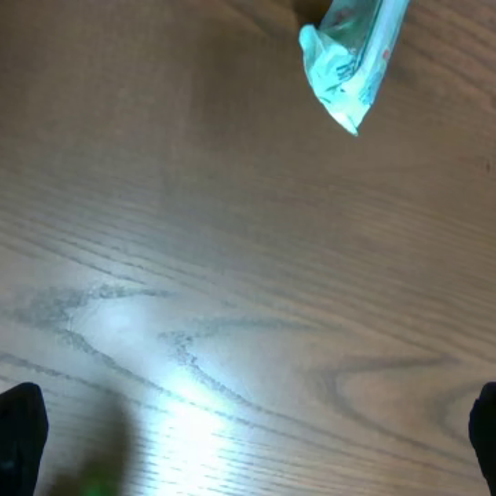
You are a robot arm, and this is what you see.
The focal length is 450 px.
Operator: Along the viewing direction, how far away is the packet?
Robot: 0.266m from the camera.
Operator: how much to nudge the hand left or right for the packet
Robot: Roughly 0.056m right.
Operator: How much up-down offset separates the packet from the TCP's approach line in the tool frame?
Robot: The packet is 0.064m up.
